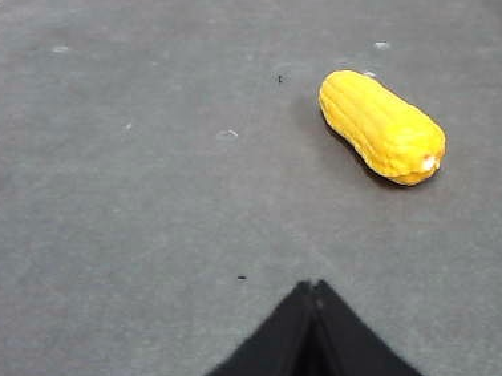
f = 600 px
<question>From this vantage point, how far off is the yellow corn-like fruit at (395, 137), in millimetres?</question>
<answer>357 millimetres</answer>
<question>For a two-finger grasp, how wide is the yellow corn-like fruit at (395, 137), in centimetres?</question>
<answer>4.7 centimetres</answer>
